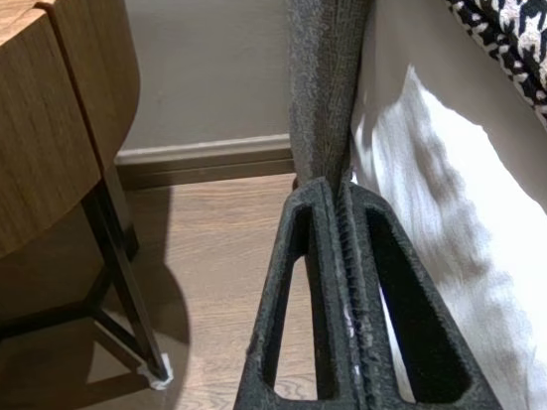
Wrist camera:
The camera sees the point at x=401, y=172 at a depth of 433 mm.
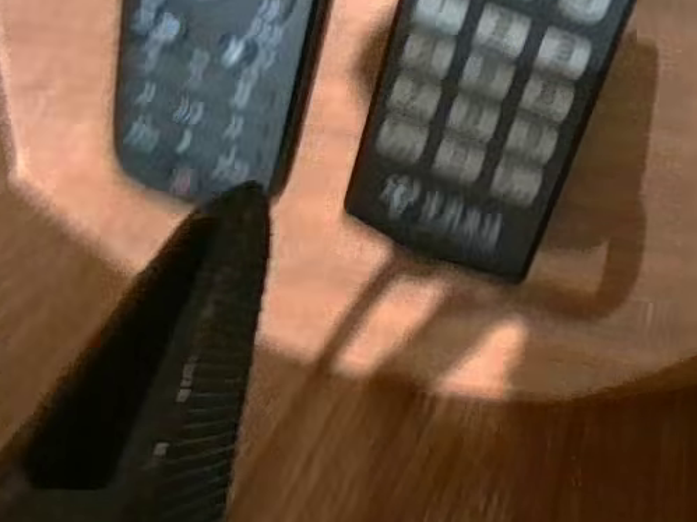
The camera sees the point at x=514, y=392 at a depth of 259 mm.
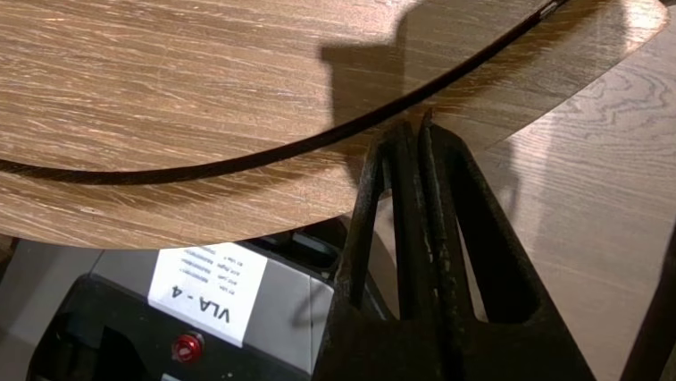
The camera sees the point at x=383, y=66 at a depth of 144 mm.
